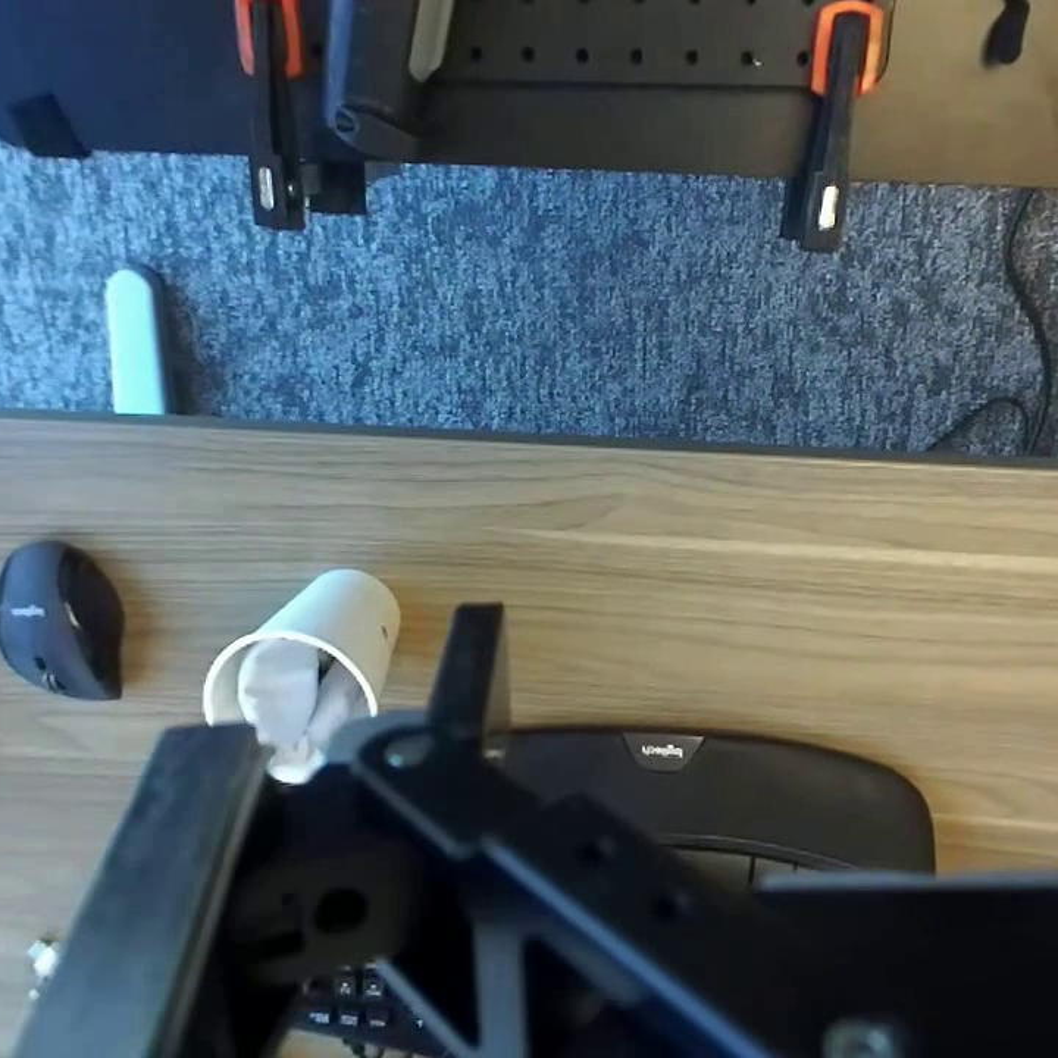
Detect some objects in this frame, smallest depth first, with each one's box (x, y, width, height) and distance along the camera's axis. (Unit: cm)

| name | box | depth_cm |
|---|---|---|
| black orange clamp | [782, 0, 106, 253] | 48.7 |
| black orange clamp | [234, 0, 132, 229] | 50.4 |
| white cloth | [238, 639, 131, 137] | 56.0 |
| white cup | [203, 569, 197, 214] | 57.3 |
| black keyboard | [294, 727, 641, 328] | 63.5 |

